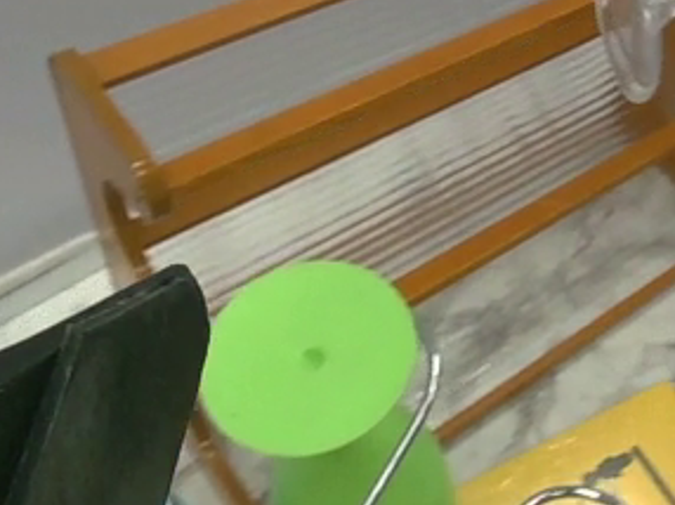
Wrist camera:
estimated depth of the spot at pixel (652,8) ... 31.4 centimeters
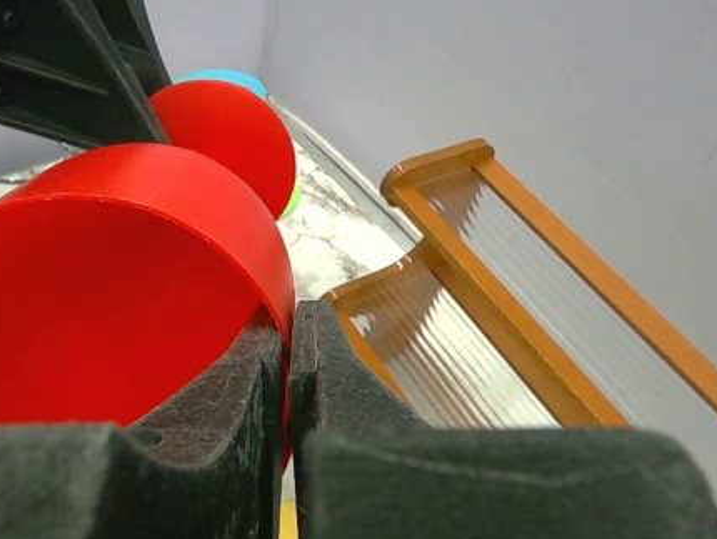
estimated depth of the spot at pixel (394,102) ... 84.6 centimeters
